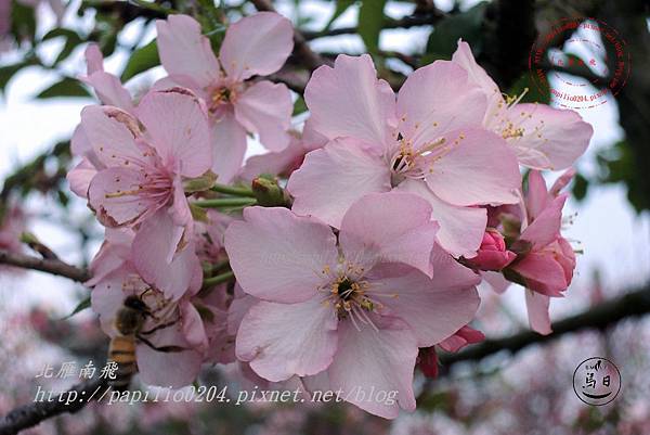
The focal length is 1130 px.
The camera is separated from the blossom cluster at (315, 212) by 0.162 m.
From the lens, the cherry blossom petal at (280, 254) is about 0.165 m away.
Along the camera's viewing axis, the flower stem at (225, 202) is 0.180 m out.
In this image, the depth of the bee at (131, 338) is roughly 0.192 m.
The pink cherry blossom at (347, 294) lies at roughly 0.171 m from the camera.
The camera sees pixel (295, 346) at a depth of 0.167 m.
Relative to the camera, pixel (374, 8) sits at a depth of 0.228 m.
